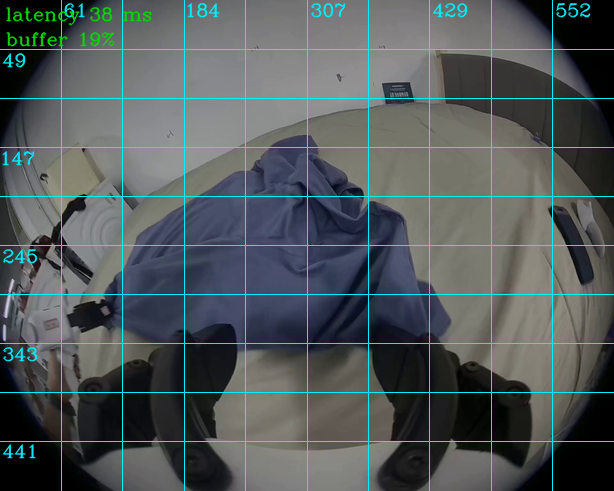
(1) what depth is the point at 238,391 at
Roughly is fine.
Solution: 12 centimetres.
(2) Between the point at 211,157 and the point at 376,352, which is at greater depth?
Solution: The point at 211,157.
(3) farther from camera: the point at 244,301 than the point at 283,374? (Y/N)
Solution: Y.
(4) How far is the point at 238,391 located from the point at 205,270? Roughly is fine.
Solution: 17 centimetres.
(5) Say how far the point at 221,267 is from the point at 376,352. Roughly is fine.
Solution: 21 centimetres.
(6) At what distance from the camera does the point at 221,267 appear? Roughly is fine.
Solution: 23 centimetres.
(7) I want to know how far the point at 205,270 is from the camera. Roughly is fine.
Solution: 23 centimetres.
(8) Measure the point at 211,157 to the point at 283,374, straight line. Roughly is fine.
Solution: 112 centimetres.
